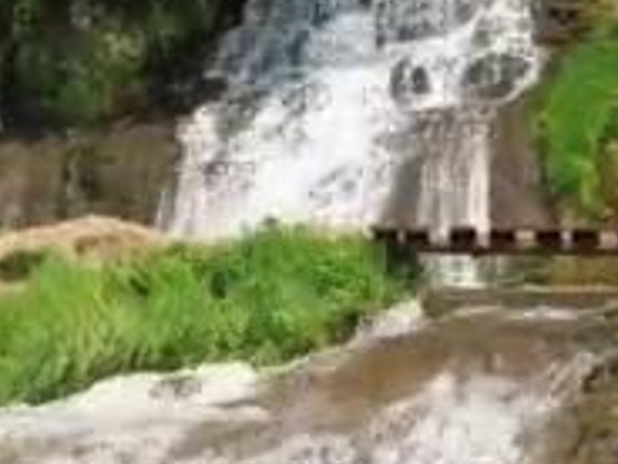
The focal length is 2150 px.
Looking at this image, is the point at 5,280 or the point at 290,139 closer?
the point at 5,280

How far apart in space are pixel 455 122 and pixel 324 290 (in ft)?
32.5

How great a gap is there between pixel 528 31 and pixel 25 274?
40.7 ft

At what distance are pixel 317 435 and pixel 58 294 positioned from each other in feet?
12.3

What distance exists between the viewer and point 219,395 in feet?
44.9

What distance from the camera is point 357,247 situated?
16565 mm

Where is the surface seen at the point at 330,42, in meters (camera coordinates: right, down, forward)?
(0.29, -2.54, 28.94)

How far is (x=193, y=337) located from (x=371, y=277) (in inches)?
71.5

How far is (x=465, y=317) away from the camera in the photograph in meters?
15.3

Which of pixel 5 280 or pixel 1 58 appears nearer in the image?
pixel 5 280

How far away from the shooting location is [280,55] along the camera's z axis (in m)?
29.3

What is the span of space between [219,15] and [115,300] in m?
15.9

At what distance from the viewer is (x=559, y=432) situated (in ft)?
38.2

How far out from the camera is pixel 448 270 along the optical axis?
21541 millimetres

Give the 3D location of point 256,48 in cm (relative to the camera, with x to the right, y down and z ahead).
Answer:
(-72, -253, 2977)

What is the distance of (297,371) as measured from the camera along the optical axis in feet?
45.9

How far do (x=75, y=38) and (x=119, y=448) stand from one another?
1851 cm

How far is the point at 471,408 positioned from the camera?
12.1 metres

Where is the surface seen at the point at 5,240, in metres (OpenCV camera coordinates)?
(-2.60, 0.08, 18.36)

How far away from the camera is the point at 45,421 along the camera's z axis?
13.2 m
